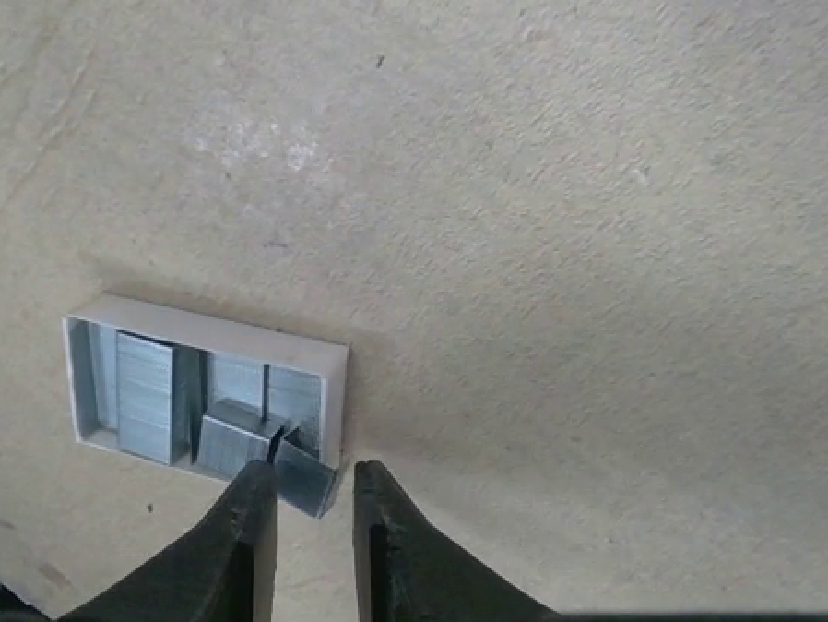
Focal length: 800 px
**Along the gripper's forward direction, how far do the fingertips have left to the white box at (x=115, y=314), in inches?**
roughly 1.2 inches

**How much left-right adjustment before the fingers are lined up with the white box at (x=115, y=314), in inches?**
left by 1.5 inches

